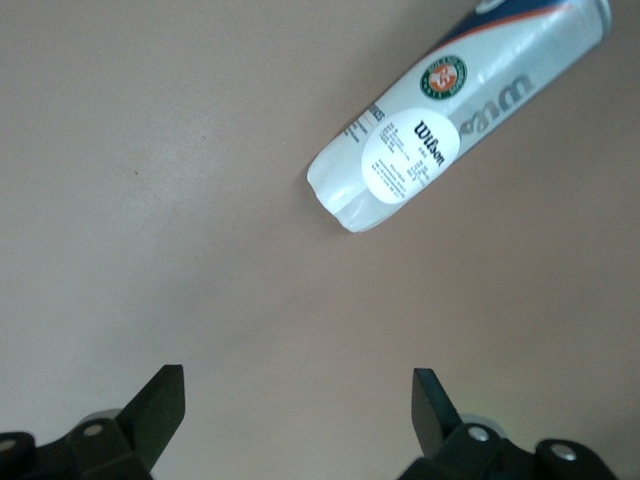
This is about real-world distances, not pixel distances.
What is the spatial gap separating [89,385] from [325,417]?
11.23 inches

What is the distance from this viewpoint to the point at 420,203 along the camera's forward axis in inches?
14.14

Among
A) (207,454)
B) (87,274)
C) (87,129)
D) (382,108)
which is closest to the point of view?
(382,108)

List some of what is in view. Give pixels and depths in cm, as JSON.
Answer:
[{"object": "can", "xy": [440, 131], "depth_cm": 25.9}]

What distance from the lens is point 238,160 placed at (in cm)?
33.8

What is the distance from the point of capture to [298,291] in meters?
0.400

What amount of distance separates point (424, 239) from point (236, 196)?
0.599ft

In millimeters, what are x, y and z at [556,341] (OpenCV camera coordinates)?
(265, 110, 436)

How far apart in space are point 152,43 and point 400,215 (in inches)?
9.85

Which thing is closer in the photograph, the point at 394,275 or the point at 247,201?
the point at 247,201

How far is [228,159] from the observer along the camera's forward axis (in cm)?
33.7

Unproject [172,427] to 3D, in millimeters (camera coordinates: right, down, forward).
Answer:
(-56, 68, 142)

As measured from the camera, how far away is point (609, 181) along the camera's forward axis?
0.352 m

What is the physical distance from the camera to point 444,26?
29.5cm

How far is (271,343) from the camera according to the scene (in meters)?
0.430

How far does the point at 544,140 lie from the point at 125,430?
1.197 feet

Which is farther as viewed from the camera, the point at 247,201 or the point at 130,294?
the point at 130,294

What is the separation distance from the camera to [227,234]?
1.212 feet
